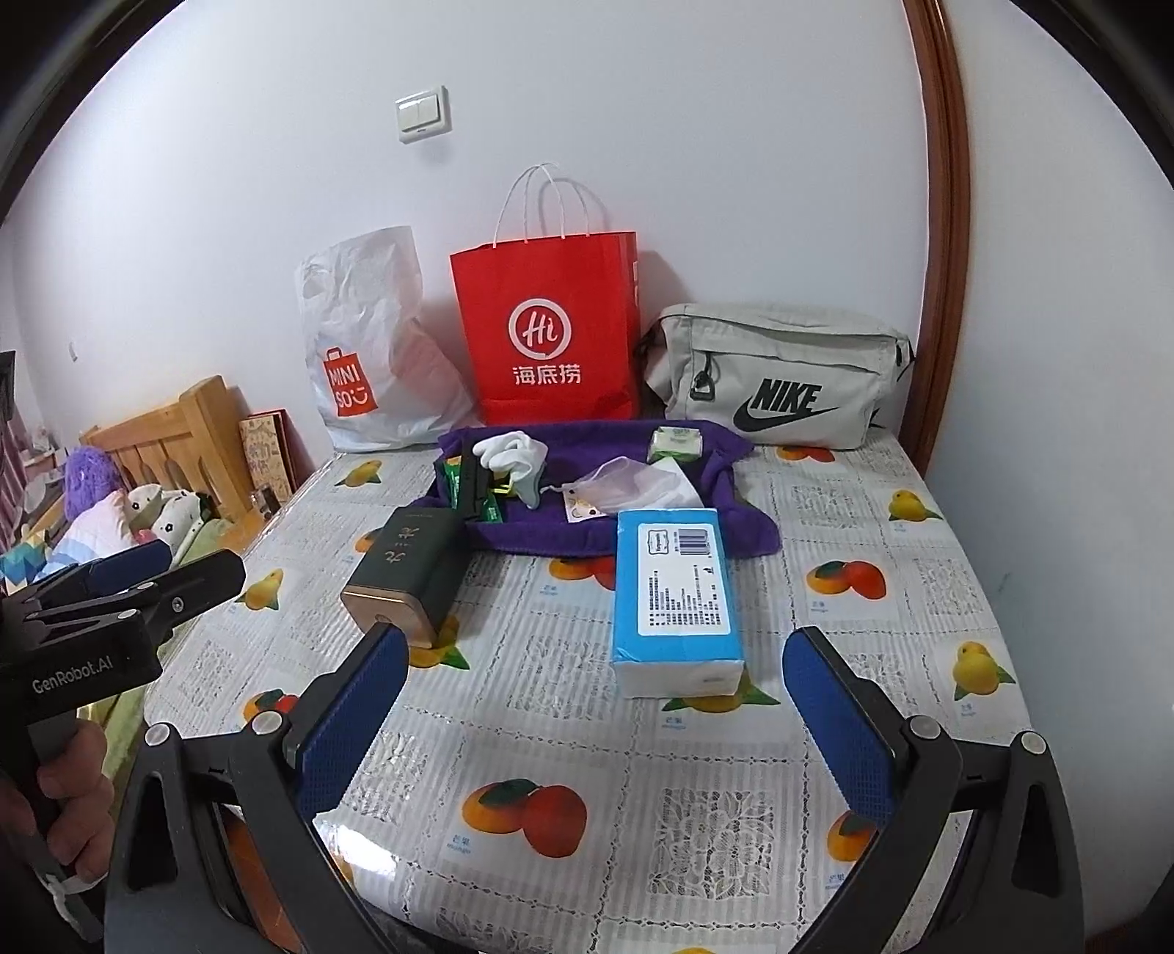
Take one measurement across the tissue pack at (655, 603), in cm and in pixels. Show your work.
Real size: about 8.7 cm
Endpoints: (613, 604), (733, 603)
Size in pixels = sqrt((733 - 613)^2 + (604 - 603)^2) = 120 px
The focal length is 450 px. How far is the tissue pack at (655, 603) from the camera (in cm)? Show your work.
Distance from the camera = focal length * real size / size in pixels = 450 * 8.7 / 120 = 32.6 cm
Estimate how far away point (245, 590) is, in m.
0.417
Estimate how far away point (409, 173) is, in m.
0.537
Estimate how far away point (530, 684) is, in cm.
33.1
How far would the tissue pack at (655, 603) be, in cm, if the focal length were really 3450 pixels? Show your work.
Distance from the camera = focal length * real size / size in pixels = 3450 * 8.7 / 120 = 250.1 cm
